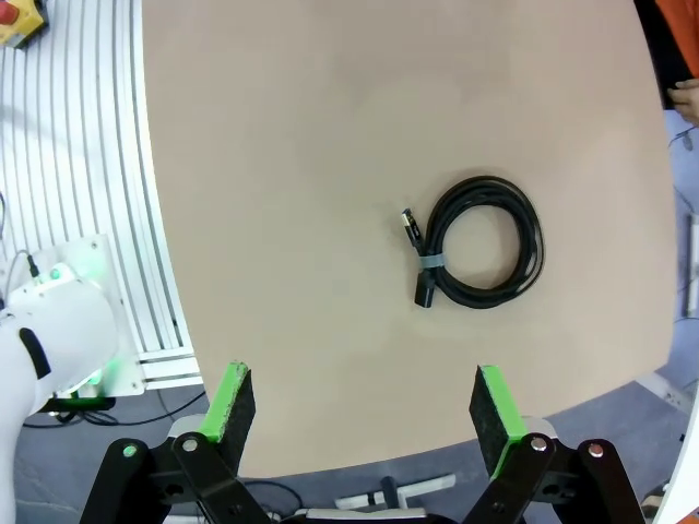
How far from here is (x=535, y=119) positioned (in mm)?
359

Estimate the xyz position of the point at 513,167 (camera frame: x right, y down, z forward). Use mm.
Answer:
(161, -102, 365)

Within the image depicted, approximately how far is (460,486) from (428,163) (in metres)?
1.561

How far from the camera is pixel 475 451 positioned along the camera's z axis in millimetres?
1444

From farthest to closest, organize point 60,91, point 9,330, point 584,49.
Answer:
point 60,91 > point 584,49 > point 9,330

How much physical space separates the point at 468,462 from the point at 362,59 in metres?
1.558

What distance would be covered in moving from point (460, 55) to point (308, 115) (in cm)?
16.2

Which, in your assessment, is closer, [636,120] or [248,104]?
[248,104]

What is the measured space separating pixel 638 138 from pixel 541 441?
45.5cm

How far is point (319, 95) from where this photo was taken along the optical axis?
34.1cm

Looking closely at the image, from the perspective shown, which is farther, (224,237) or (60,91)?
(60,91)

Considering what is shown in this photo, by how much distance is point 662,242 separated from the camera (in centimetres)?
39.5

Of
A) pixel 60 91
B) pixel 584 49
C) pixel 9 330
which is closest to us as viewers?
pixel 9 330

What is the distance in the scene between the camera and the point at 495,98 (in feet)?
1.156

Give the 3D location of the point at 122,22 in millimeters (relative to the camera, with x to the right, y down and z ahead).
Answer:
(-335, -363, 432)

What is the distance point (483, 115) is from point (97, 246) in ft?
1.678

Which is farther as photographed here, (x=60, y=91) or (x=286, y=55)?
(x=60, y=91)

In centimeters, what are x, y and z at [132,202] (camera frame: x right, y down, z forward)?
(-29.9, -9.3, 48.1)

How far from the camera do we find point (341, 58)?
13.23 inches

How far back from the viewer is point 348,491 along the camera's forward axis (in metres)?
1.442

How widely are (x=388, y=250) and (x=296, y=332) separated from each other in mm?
117

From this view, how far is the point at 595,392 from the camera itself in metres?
0.421

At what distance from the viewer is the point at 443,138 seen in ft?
1.167
